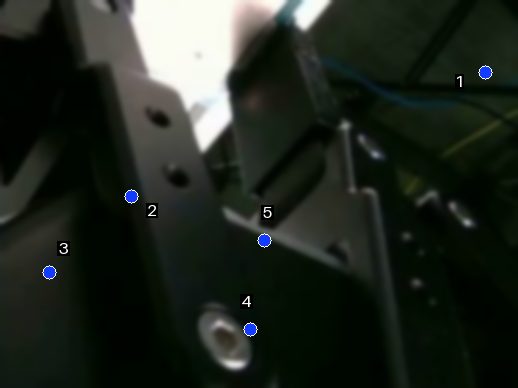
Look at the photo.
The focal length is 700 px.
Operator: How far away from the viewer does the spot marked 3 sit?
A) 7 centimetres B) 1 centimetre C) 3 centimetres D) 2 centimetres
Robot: A)
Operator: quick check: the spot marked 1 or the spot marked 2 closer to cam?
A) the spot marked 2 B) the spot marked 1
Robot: A)
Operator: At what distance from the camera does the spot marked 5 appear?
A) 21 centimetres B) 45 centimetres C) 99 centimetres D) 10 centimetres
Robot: D)
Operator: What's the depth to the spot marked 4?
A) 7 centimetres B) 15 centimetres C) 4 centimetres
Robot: A)
